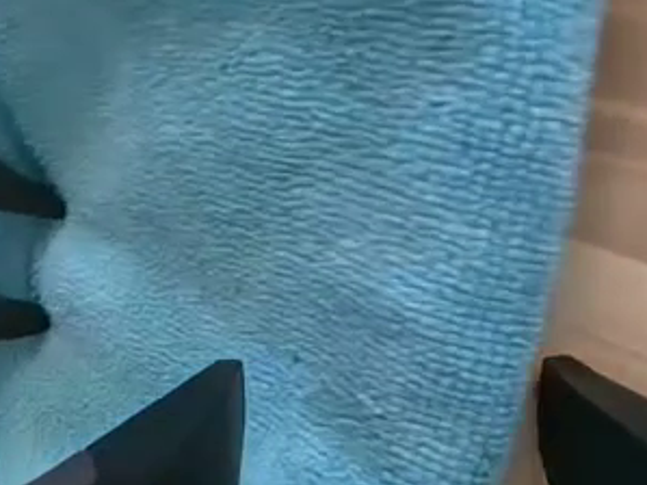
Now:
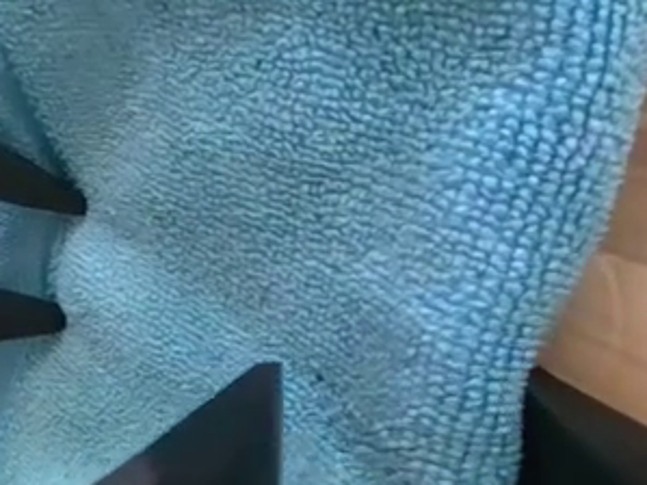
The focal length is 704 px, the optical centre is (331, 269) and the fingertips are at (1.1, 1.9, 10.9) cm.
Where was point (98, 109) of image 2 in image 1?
[73, 116]
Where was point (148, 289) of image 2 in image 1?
[127, 286]
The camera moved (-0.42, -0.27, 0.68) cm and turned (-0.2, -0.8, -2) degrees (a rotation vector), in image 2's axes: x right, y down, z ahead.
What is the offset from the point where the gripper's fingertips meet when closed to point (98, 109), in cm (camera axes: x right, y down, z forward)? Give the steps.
Match in image 1: (73, 116)
Lens distortion: small
With the camera's turn undone = (73, 116) rotated by (0.2, 0.8, 2) degrees = (89, 105)
Disparity in x = 89 − 98 = -9 px, too small to triangulate
Depth by eye ≈ 14.7 cm
Right of the camera = (x − centre x) × depth ÷ focal length = (98 − 331) × 14.7 ÷ 704 = -4.9 cm
Down from the camera = (y − centre y) × depth ÷ focal length = (109 − 269) × 14.7 ÷ 704 = -3.3 cm
From the fingertips = (right, down, depth) − fingertips = (-4.9, -3.3, 14.7) − (1.1, 1.9, 10.9) = (-6.0, -5.2, 3.8) cm
Would closing now pinch that exact spot? no
